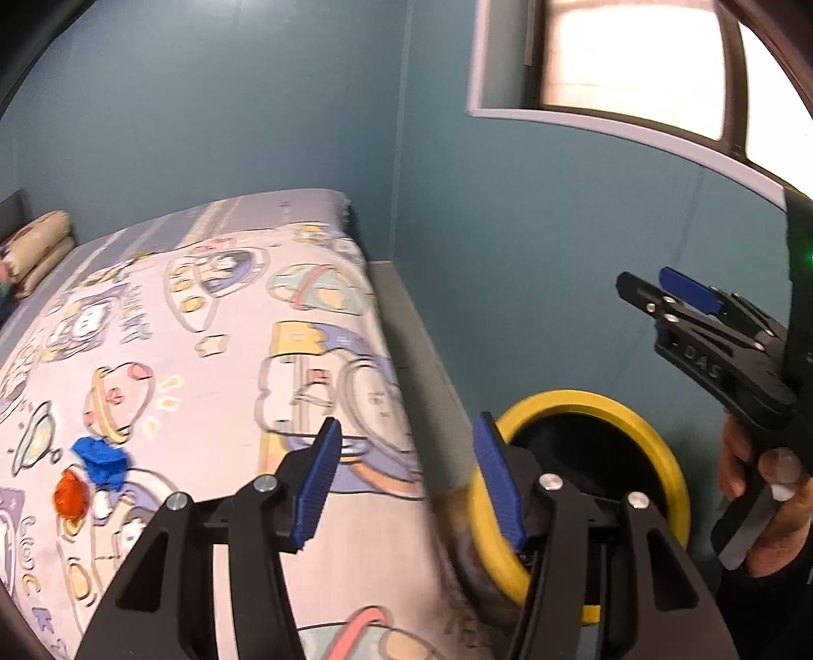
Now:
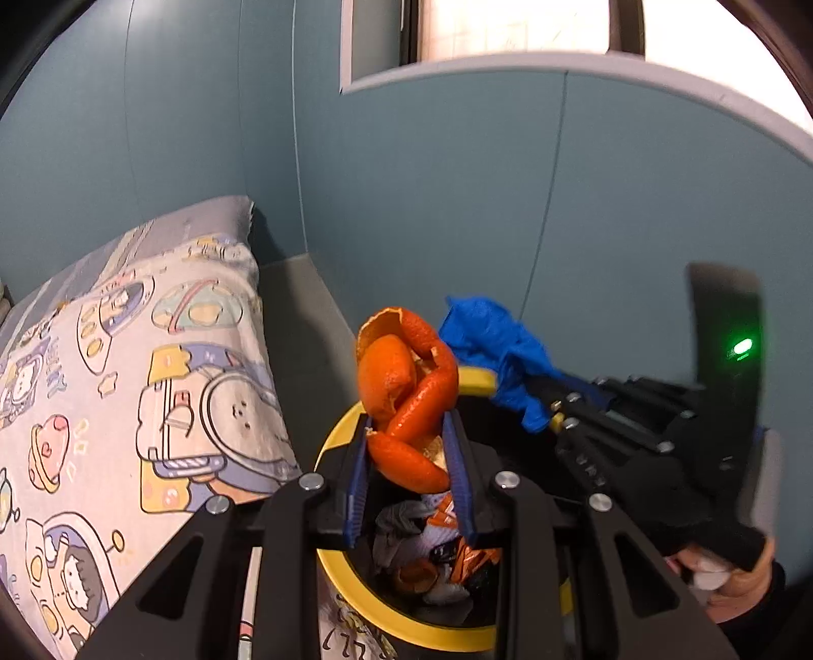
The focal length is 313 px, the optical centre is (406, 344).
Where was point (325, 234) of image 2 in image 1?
[421, 245]
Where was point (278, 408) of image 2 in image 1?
[401, 402]
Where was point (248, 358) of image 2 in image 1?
[373, 350]
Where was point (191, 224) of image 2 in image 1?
[290, 208]
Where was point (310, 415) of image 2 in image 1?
hidden
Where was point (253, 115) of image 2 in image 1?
[359, 115]
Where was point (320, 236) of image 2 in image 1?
[413, 246]
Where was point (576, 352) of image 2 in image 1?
[673, 391]
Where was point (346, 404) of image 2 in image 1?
[420, 412]
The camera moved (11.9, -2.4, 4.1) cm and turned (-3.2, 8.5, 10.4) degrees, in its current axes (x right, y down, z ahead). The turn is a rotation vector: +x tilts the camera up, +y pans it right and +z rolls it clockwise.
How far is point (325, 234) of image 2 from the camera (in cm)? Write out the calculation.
Match in image 1: (421, 245)
Lens distortion: too large to triangulate
Depth by eye ≈ 116.2 cm
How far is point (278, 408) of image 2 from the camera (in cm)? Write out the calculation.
Match in image 1: (401, 402)
Lens distortion: too large to triangulate
Depth by eye ≈ 41.5 cm
